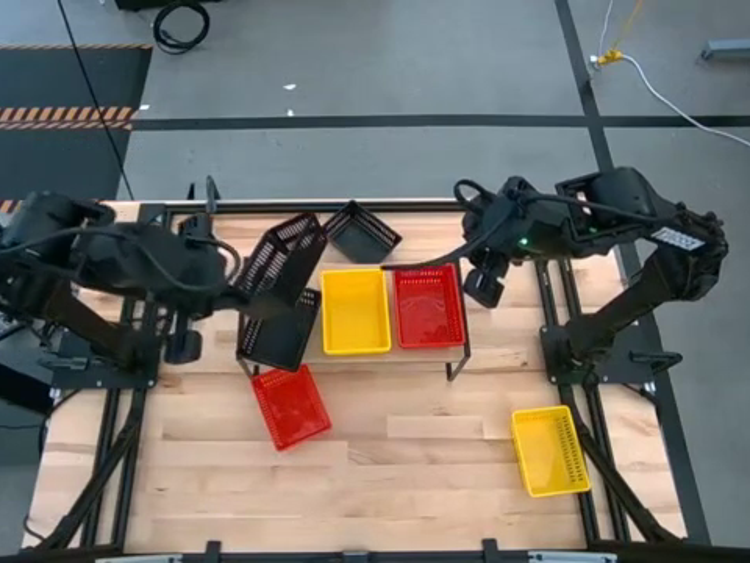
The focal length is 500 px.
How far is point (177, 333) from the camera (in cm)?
56.4
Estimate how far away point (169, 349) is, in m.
0.568
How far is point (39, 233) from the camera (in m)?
0.463
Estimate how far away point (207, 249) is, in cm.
53.8
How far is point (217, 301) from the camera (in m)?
0.604
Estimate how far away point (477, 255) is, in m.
0.671
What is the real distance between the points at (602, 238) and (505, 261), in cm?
15.8
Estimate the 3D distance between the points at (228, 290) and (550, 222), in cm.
38.5
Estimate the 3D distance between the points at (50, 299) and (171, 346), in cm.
25.2
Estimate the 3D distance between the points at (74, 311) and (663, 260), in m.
0.868
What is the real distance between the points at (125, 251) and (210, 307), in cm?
15.8
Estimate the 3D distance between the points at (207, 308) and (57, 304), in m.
0.278
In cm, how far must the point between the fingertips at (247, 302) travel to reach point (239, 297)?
1.6
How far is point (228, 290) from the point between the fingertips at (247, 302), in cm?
4.0
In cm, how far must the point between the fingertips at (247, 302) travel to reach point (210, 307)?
7.6
